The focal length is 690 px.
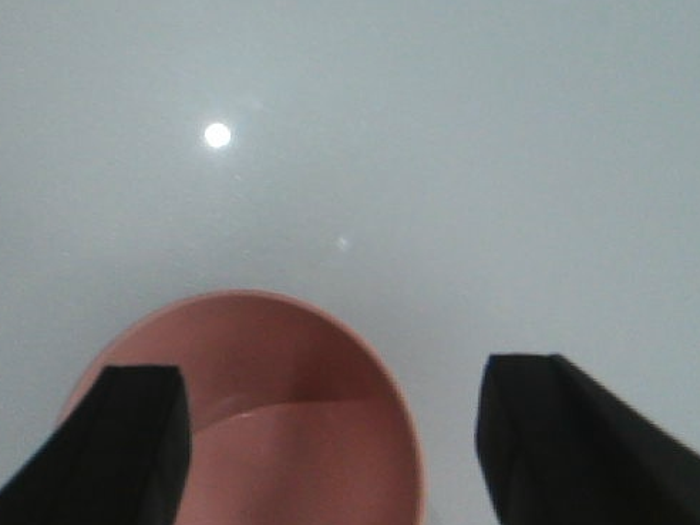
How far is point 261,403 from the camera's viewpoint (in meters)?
0.297

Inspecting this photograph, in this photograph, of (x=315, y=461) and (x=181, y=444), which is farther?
(x=315, y=461)

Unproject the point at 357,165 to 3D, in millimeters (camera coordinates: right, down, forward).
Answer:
(4, -49, 348)

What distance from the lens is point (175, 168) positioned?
1.132 feet

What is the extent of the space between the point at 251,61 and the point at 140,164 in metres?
0.083

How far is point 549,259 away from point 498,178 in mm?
47

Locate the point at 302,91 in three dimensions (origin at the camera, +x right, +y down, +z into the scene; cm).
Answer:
(-2.5, -9.1, 36.4)

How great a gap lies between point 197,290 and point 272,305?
0.058m

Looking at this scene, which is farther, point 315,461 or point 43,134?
point 43,134

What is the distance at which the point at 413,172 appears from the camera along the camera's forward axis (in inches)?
13.68

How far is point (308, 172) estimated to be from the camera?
0.345 meters

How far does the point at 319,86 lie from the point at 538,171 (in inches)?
4.78

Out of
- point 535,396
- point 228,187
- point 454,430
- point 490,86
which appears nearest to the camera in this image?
point 535,396

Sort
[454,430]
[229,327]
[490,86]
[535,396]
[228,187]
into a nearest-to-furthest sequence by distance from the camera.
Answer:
[535,396] < [229,327] < [454,430] < [228,187] < [490,86]

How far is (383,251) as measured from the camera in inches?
13.07

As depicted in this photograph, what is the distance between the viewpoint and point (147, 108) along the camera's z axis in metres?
0.361

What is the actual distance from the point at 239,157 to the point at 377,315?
106 millimetres

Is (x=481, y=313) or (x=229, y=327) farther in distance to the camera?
(x=481, y=313)

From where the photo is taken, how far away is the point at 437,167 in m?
0.349

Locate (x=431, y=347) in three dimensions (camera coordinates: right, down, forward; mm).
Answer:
(37, 38, 319)

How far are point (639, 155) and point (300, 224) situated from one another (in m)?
0.172

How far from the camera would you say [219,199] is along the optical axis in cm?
33.7

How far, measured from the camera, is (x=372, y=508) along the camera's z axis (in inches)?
10.66
